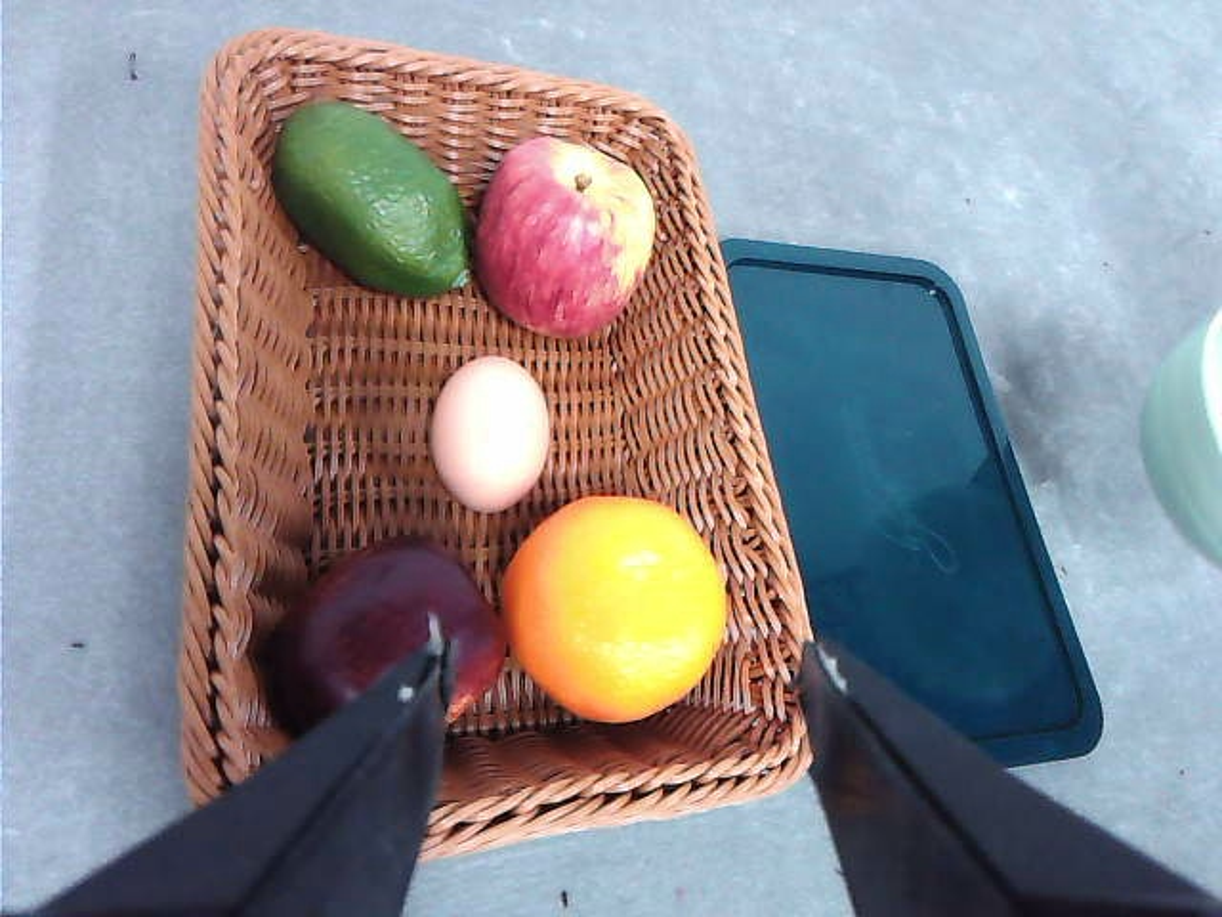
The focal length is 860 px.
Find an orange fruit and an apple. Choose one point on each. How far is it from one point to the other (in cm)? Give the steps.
Orange fruit: pixel (613, 593), depth ~ 27.9 cm
Apple: pixel (566, 214), depth ~ 32.3 cm
Gap in the image plane ~ 13.5 cm
Depth gap = 32.3 - 27.9 = 4.4 cm
Distance = sqrt(gap in the image plane**2 + depth gap**2) = sqrt(13.5**2 + 4.4**2) = 14.2 cm
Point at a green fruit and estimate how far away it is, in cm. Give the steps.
Position in the image: (363, 191)
Edges: (329, 257), (419, 149)
Size in pixels = sqrt((419 - 329)**2 + (257 - 149)**2) = 141 px
Physical size ~ 5.5 cm
Depth = focal length * physical size / size in pixels = 860 * 5.5 / 141 = 33.5 cm
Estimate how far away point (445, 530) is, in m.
0.332
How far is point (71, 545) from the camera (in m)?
0.294
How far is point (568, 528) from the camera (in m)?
0.291
